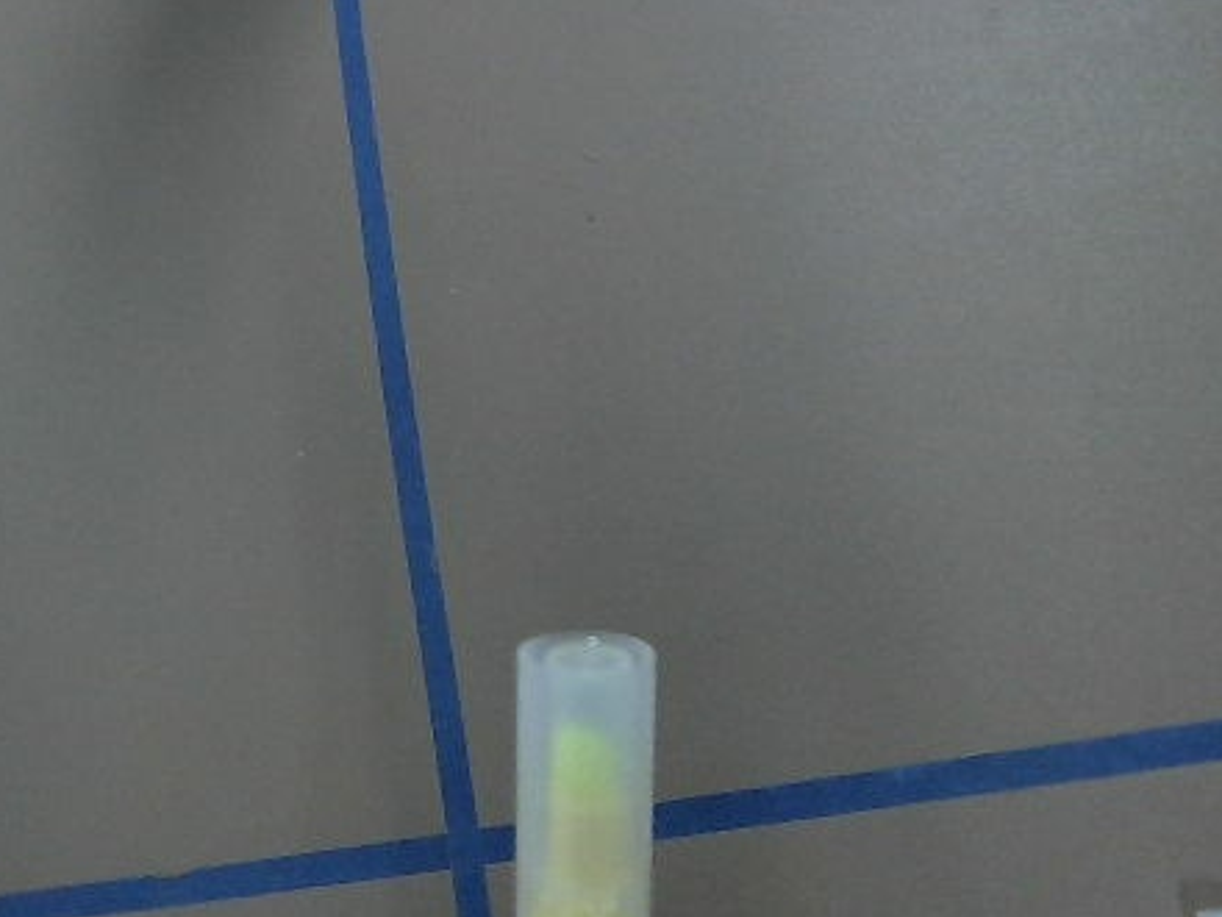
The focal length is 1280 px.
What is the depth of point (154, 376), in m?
0.46
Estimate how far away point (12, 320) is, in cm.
48.0
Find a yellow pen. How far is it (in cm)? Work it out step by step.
Location: (587, 687)
Endpoints: (517, 833), (651, 833)
Apparent span = 651 - 517 = 134 px
Real span ≈ 1.6 cm
Depth = focal length · real span / apparent span = 1280 · 1.6 / 134 = 15.3 cm
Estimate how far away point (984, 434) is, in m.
0.37
